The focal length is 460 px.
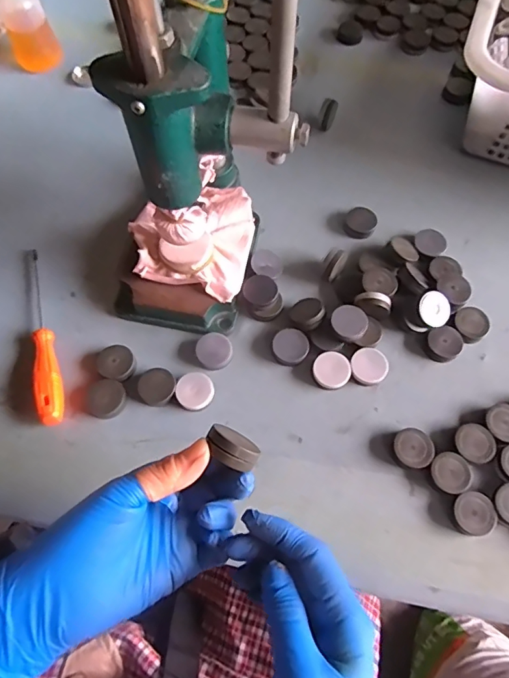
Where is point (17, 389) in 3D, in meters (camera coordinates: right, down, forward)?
(-0.215, 0.046, 0.418)

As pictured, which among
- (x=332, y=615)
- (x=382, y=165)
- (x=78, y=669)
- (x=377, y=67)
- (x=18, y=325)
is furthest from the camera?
(x=377, y=67)

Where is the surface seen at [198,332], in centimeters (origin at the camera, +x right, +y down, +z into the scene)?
(-5.3, -0.6, 44.0)

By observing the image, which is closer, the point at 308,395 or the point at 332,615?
the point at 332,615

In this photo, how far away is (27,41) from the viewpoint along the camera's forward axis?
0.579 metres

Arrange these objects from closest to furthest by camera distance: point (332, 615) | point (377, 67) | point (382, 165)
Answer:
point (332, 615)
point (382, 165)
point (377, 67)

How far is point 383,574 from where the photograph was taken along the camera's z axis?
358 mm

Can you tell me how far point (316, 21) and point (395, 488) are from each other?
61.9 cm

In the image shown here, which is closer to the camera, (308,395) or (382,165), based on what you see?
(308,395)

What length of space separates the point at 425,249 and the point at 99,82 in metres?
0.336

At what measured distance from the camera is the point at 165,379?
1.354 ft

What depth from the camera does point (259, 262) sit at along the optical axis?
1.495ft

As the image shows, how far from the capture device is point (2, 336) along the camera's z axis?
441mm

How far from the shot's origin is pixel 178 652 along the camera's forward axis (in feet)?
1.255

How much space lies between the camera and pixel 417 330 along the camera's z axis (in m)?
0.439

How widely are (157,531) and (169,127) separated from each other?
0.250m

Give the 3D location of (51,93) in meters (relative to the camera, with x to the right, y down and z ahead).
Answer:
(-0.257, -0.311, 0.585)

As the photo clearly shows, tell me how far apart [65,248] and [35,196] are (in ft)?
0.267

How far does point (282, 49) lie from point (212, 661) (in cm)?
46.2

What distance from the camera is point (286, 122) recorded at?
0.311 m

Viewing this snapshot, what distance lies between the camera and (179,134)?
306mm

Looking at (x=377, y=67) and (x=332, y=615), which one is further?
(x=377, y=67)

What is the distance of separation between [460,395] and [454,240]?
176 mm
